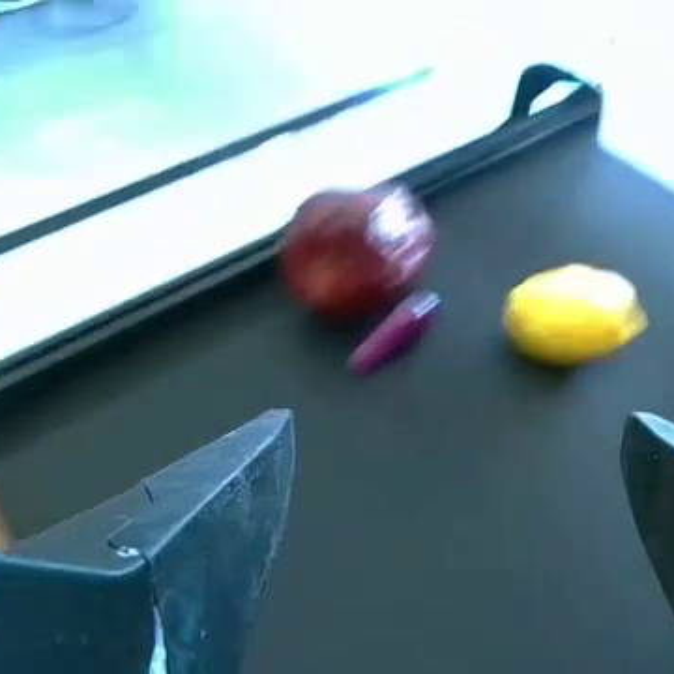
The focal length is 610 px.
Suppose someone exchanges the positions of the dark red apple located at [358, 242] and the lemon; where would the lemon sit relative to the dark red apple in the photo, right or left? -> left
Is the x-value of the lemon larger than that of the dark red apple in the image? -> yes
